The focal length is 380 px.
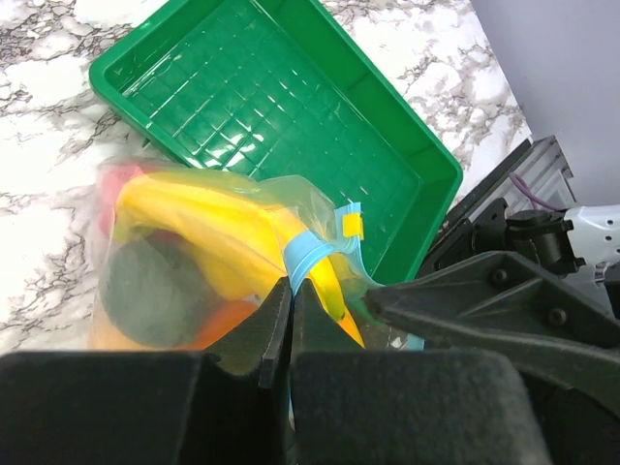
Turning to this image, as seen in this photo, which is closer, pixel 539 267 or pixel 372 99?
pixel 539 267

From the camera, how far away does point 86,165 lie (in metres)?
0.344

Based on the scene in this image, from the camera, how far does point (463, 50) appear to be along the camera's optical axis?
2.079ft

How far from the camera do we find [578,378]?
0.133 m

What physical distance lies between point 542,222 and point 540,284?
0.354 meters

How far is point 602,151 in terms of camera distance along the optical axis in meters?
0.677

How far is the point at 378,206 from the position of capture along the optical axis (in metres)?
0.502

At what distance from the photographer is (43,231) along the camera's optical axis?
1.060 ft

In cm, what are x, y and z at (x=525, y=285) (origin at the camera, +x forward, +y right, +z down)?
(16.6, 9.4, 2.1)

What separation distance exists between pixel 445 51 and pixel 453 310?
0.583 m

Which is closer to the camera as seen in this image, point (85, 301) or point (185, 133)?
point (85, 301)

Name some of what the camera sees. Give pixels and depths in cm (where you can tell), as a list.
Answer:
- blue zipper [310, 254]
- bag [184, 208]: 21.6 cm

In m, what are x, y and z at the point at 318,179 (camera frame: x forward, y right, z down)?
(0.460, 0.006, -0.070)

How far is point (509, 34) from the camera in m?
0.671

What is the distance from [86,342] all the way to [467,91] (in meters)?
0.638

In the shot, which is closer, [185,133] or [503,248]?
[185,133]

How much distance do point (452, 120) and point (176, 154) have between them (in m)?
0.449

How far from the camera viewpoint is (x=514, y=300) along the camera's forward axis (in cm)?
16.4
